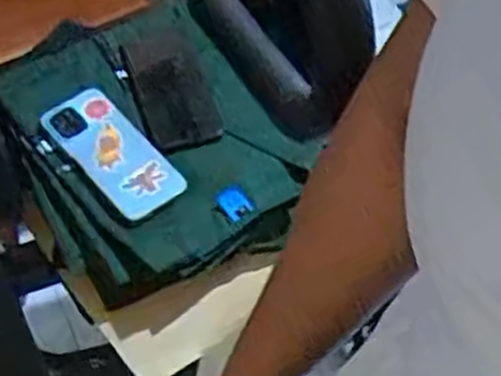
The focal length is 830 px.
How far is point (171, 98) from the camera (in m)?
0.974
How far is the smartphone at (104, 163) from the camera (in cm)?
88.7
